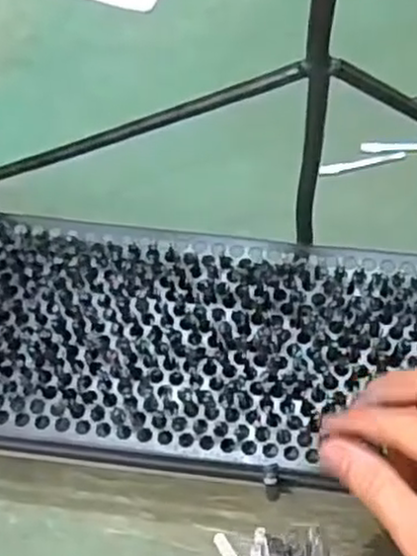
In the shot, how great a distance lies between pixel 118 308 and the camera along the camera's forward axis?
433 millimetres

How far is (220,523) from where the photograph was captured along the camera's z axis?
1.431ft

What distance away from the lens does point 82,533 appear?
0.441 meters

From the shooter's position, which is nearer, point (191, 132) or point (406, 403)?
point (406, 403)

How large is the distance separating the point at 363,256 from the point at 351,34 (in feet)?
0.827

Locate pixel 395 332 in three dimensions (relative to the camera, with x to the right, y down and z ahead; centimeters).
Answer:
(11.0, 3.2, 41.2)

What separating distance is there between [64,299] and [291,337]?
0.454 ft

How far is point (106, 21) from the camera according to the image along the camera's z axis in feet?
2.085

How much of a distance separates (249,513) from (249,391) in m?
0.089

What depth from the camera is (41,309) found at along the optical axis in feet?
1.430

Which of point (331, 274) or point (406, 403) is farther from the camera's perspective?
point (331, 274)

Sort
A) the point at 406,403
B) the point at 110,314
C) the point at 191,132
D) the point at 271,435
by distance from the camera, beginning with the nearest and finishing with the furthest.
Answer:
the point at 406,403, the point at 271,435, the point at 110,314, the point at 191,132

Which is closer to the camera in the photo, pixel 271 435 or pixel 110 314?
pixel 271 435

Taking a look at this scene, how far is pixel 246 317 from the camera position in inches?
16.83

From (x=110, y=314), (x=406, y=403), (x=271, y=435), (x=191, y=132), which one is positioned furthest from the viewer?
(x=191, y=132)

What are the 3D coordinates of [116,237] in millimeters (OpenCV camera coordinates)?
(-58, -25, 458)

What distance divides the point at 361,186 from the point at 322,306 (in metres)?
0.151

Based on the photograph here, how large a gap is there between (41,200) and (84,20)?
193 millimetres

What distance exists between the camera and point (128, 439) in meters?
0.400

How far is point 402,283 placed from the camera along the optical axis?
0.425m

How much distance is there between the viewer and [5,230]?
0.462 m

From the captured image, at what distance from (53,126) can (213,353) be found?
280mm

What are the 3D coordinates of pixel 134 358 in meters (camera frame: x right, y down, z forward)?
(-0.043, 0.047, 0.419)
